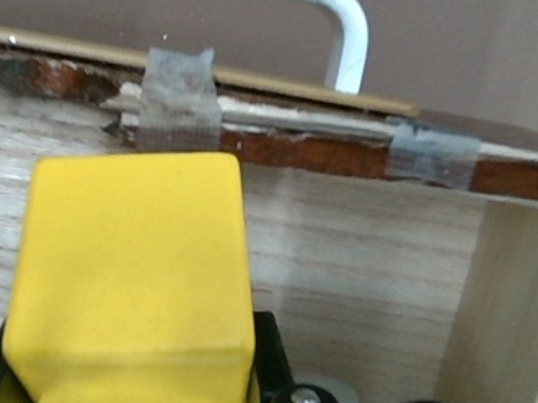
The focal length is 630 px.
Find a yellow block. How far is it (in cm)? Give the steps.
Pixel: (129, 330)
Edge pixels: (13, 291), (250, 291)
Apparent size = 250 − 13 = 237 px
Actual size ≈ 4.9 cm
Depth = focal length × actual size / apparent size = 630 × 4.9 / 237 = 13.0 cm
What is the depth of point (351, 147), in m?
0.144
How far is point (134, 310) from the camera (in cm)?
12.9
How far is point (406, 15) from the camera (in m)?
0.328
